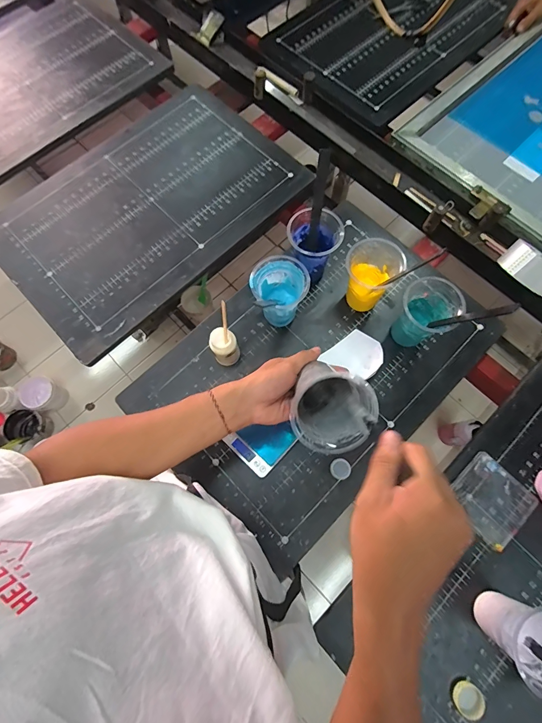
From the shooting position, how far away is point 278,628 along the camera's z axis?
395mm

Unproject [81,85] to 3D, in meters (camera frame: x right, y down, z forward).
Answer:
(-0.439, -0.640, 0.792)

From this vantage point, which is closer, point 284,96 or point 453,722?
point 453,722

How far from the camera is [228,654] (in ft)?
0.900

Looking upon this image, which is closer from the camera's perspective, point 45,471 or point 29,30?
point 45,471

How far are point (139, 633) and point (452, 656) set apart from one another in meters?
0.468

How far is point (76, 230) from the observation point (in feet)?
2.270

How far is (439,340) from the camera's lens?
0.615m

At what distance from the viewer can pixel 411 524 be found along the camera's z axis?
0.236 meters

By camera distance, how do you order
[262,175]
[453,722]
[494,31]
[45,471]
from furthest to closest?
1. [494,31]
2. [262,175]
3. [453,722]
4. [45,471]

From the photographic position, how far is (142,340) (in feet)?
4.818

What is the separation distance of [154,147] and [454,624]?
101.3 cm

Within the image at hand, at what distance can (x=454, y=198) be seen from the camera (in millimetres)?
678

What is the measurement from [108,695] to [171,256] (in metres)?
0.632

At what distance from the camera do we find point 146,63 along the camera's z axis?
80.9 centimetres

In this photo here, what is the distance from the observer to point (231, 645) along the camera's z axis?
281 mm

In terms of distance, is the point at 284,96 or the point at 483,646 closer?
the point at 483,646

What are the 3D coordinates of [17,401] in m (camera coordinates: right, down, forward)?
(-0.936, 0.149, 1.272)

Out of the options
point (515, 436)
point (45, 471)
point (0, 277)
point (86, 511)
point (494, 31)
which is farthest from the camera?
point (0, 277)

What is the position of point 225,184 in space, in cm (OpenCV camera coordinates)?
(-9.4, -36.9, 71.6)

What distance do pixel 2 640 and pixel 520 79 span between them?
1.202m

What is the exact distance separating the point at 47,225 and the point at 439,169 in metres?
0.806

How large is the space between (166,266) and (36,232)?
28.4cm
